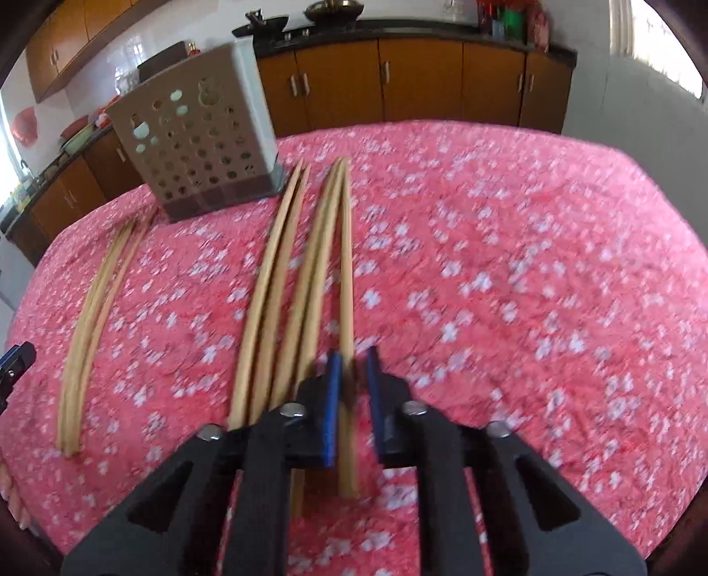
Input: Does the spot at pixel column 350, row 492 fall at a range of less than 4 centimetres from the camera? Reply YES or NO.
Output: NO
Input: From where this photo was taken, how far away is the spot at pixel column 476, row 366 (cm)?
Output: around 11.9 centimetres
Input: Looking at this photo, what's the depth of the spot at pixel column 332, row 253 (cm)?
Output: around 17.4 centimetres
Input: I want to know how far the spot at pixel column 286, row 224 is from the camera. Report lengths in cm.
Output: around 19.6 centimetres
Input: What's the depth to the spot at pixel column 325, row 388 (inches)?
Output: around 3.7 inches
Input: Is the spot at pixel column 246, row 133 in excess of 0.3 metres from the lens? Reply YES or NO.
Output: NO
